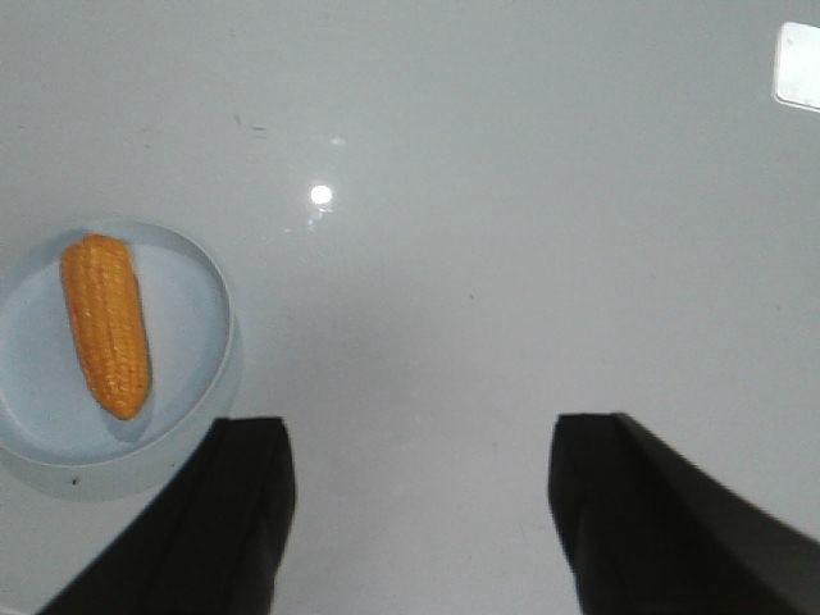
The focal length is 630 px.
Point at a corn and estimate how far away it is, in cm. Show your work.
Location: (100, 288)
Edges: (90, 234), (125, 419)
Size in the image = √((125 - 90)² + (419 - 234)²) = 188 px
Actual size ≈ 13.5 cm
Distance from the camera = focal length · actual size / size in the image = 630 · 13.5 / 188 = 45.2 cm
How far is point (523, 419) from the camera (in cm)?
45.5
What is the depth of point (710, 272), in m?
0.50
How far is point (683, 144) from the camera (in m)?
0.55
